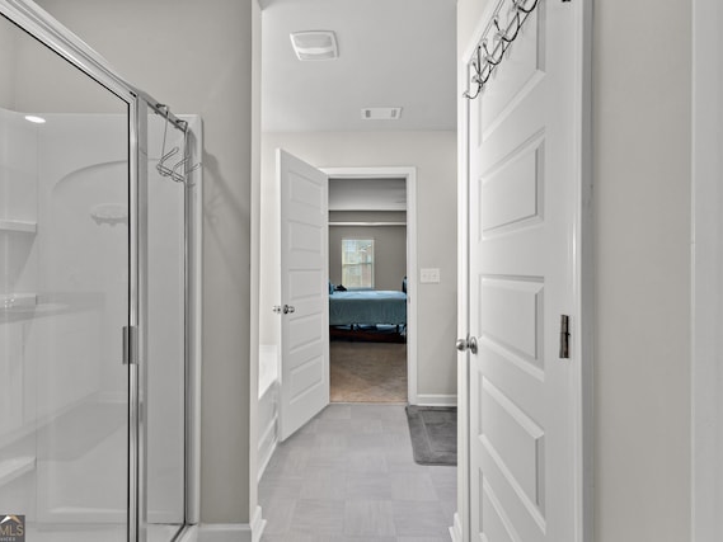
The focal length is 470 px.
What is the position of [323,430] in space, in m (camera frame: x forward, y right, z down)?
(3.49, -0.28, 1.19)

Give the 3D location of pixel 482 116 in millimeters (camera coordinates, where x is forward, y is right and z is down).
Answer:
(1690, 429, -553)

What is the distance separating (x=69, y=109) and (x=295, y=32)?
1.56 meters

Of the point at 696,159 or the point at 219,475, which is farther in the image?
the point at 219,475

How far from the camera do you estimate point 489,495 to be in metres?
1.57

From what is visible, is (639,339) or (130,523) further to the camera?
(130,523)

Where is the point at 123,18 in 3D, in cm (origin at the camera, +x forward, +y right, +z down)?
(207, -106, -112)

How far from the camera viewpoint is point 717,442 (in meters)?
0.38

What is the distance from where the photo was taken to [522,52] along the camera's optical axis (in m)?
1.22

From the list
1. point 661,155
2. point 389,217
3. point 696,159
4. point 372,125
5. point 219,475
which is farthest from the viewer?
point 389,217

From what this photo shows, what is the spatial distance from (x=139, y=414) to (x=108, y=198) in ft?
2.43

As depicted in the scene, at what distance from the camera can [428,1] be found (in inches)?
87.4

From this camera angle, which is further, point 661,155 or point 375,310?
point 375,310

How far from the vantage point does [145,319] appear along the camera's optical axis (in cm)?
166

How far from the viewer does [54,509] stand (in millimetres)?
1189

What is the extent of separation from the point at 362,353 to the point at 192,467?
4.63 m

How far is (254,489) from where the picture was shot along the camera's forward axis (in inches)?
85.2

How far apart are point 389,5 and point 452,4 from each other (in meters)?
0.30

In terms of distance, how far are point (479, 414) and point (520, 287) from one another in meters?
0.65

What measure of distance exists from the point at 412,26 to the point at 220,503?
2.48 metres

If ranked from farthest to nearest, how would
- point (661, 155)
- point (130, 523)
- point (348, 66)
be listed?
point (348, 66), point (130, 523), point (661, 155)

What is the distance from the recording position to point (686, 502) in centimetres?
61

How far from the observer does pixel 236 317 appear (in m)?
2.09
